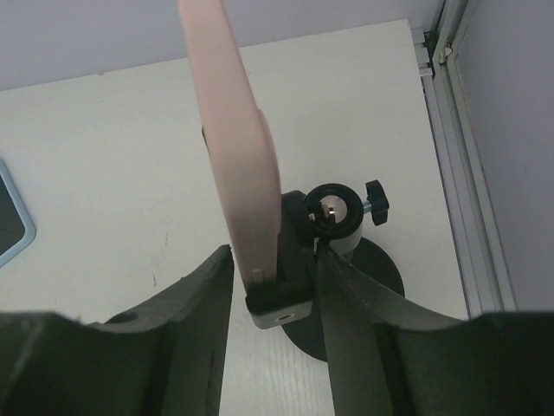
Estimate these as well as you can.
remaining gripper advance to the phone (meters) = 0.145
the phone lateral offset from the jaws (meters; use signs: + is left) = +0.297
